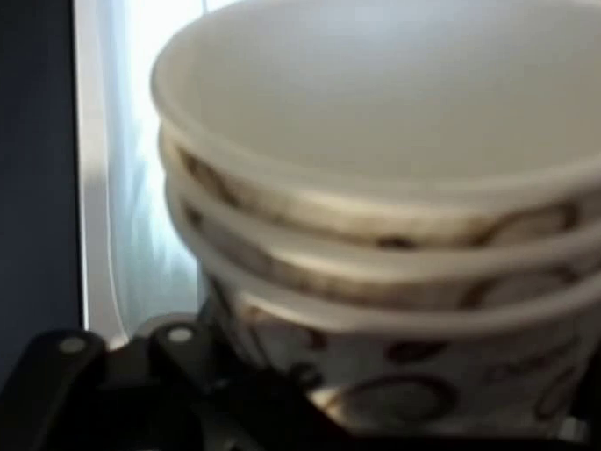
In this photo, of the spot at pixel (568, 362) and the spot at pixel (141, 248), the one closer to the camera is the spot at pixel (568, 362).
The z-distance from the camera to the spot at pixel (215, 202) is 10 cm.
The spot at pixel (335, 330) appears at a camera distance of 10 cm.
